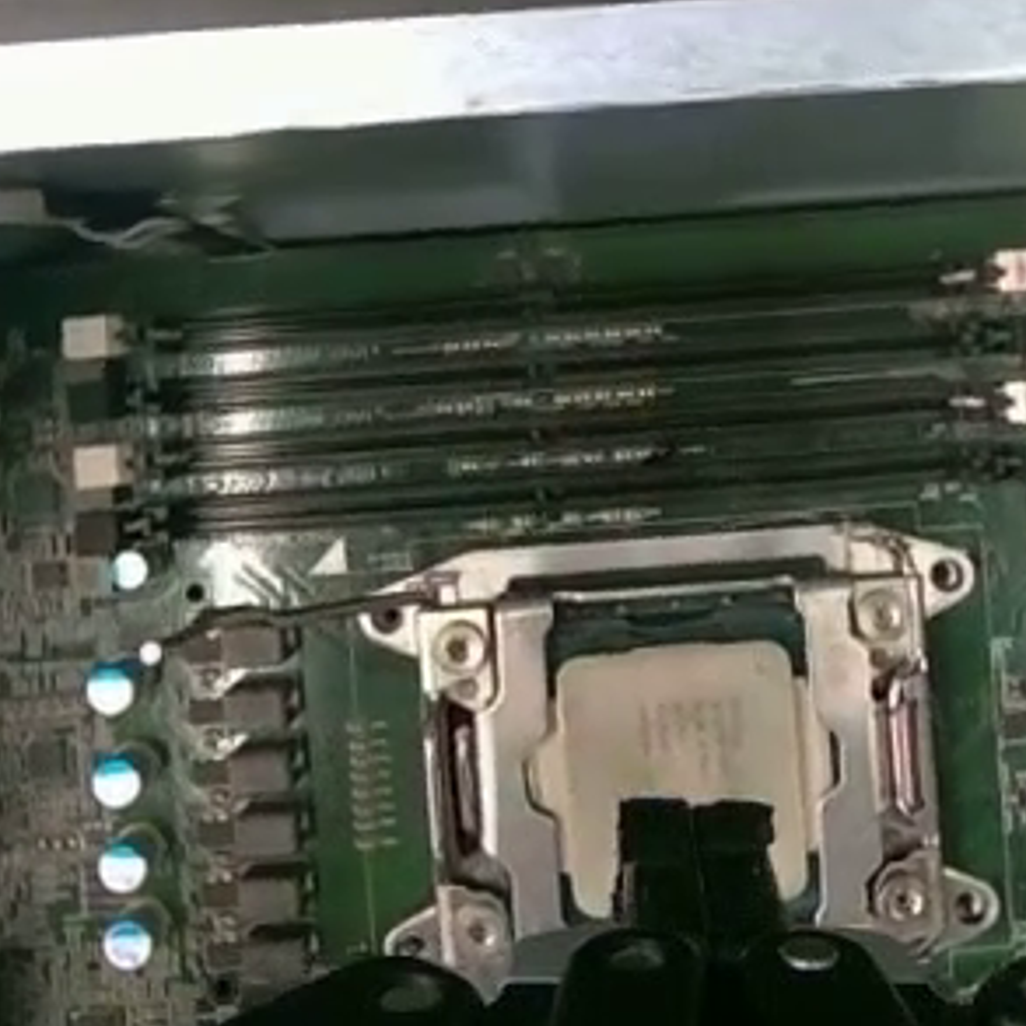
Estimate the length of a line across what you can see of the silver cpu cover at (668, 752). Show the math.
Actual size ≈ 8.2 cm
Edges: (429, 771), (928, 732)
Apparent size = √((928 - 429)² + (771 - 732)²) = 501 px
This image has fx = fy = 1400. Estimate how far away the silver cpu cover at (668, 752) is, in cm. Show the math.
Distance from the camera = focal length × actual size / apparent size = 1400 × 8.2 / 501 = 22.9 cm
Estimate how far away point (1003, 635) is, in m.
0.234
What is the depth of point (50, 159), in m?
0.089
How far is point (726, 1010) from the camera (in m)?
0.117
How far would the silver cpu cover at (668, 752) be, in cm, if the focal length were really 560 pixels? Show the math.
Distance from the camera = focal length × actual size / apparent size = 560 × 8.2 / 501 = 9.2 cm
